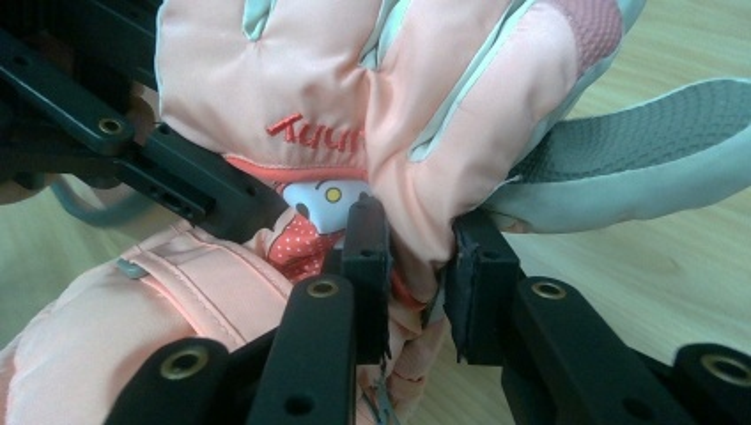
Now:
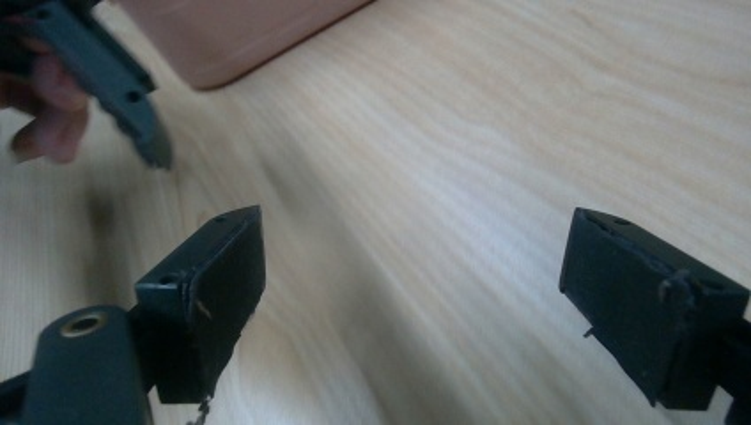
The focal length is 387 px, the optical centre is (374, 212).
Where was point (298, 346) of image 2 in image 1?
out of view
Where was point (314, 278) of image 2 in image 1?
out of view
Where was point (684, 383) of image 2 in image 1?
on the gripper
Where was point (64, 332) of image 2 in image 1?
on the gripper
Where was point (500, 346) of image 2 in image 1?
out of view
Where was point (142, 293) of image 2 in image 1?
on the gripper
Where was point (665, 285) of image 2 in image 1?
on the gripper
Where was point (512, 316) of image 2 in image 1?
out of view
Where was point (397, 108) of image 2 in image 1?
hidden
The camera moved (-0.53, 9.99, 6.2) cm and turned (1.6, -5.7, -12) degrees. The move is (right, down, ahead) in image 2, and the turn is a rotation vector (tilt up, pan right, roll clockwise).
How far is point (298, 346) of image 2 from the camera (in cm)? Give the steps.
In image 1: out of view, so can't triangulate
Depth ≈ 13.6 cm
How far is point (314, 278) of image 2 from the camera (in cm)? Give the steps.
In image 1: out of view, so can't triangulate
Depth ≈ 15.0 cm
